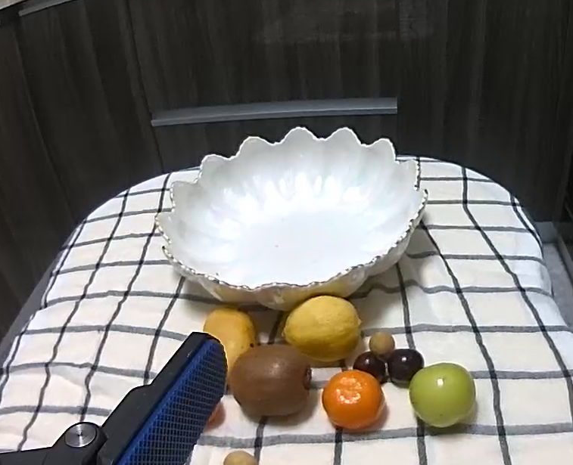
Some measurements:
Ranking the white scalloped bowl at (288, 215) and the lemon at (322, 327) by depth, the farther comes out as the white scalloped bowl.
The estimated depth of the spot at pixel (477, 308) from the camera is 0.402 meters.
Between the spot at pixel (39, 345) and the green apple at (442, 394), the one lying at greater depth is the spot at pixel (39, 345).
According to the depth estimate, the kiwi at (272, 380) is 0.332 meters from the camera.
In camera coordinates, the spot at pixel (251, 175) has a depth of 0.593 meters.
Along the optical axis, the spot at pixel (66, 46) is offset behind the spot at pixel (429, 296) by 0.578 meters.
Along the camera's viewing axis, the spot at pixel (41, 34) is 0.996 meters out.
